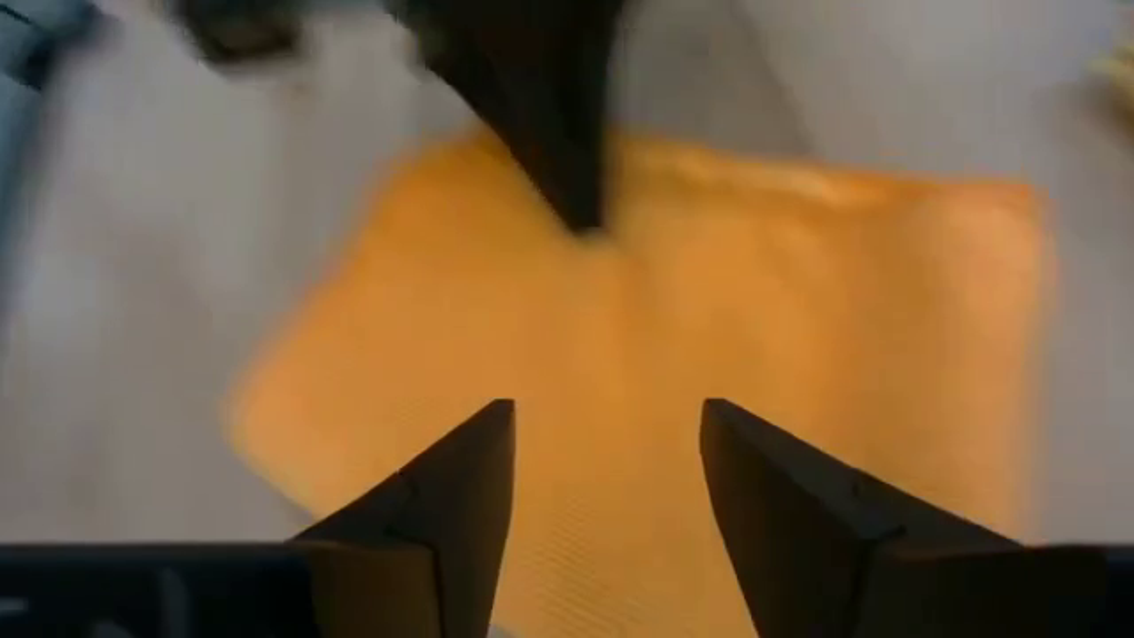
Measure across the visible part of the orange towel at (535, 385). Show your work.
Real size ~ 22.9 cm
Endpoints: (252, 371), (1027, 411)
Apparent size = sqrt((1027 - 252)**2 + (411 - 371)**2) = 776 px
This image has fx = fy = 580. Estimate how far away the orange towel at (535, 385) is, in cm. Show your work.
Distance = focal length * real size / apparent size = 580 * 22.9 / 776 = 17.1 cm
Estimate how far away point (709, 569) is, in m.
0.141
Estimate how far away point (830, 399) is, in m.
0.153
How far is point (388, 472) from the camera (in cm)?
17.1
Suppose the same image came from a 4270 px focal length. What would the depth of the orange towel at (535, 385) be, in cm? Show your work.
Distance = focal length * real size / apparent size = 4270 * 22.9 / 776 = 126.0 cm
